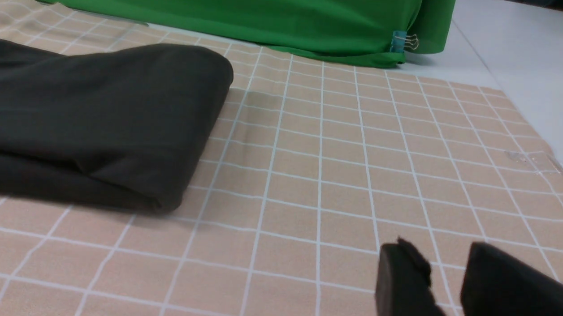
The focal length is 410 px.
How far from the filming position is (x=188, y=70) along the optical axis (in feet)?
1.378

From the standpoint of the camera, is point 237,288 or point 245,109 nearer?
point 237,288

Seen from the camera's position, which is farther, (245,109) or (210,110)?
(245,109)

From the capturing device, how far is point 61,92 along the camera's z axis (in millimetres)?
396

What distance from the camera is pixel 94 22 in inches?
24.99

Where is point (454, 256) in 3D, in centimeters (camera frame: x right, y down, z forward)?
(14.2, 8.1, 33.2)

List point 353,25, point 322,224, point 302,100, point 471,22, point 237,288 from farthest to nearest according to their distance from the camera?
point 471,22
point 353,25
point 302,100
point 322,224
point 237,288

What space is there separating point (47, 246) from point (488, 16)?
1063 millimetres

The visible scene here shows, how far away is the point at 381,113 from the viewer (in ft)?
1.707

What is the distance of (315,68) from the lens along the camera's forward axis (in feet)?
1.988

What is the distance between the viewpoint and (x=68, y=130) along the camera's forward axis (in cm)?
33.7

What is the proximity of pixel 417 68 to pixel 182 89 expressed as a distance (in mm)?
422

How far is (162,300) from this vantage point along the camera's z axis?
265mm

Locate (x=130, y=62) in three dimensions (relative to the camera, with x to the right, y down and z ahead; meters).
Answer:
(-0.158, -0.100, 0.433)

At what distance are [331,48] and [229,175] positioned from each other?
0.343m

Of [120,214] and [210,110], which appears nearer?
[120,214]

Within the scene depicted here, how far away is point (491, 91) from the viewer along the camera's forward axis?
2.052ft

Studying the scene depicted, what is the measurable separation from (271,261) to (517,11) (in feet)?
3.670

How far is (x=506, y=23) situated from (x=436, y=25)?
0.481 meters

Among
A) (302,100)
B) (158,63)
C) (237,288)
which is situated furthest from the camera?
(302,100)

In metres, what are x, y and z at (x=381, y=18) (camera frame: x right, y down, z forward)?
(0.147, -0.206, 0.603)

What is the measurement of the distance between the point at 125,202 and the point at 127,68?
0.172m

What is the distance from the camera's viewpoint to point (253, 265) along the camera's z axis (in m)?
0.298
